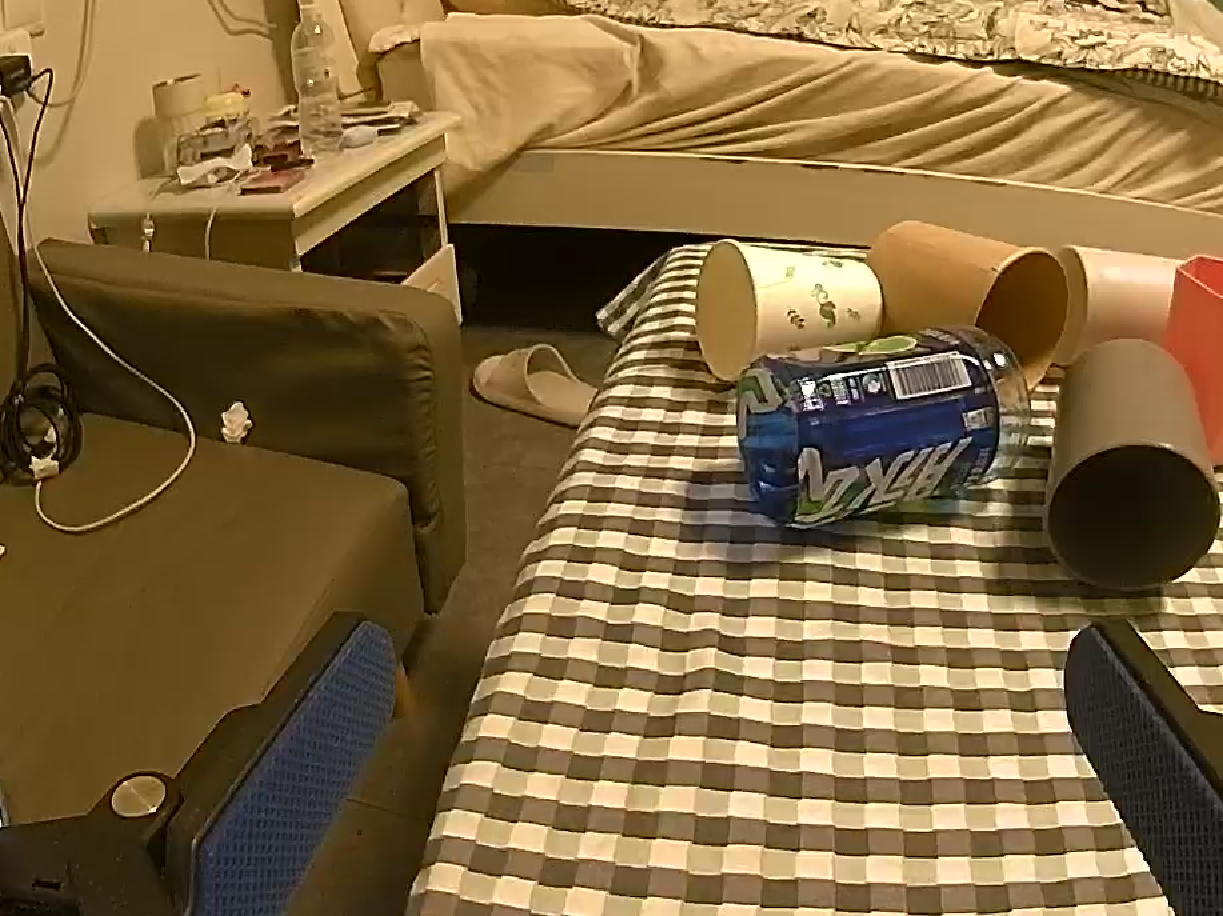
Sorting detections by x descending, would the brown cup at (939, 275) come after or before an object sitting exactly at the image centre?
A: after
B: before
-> B
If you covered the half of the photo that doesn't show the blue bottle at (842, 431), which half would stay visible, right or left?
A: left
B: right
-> B
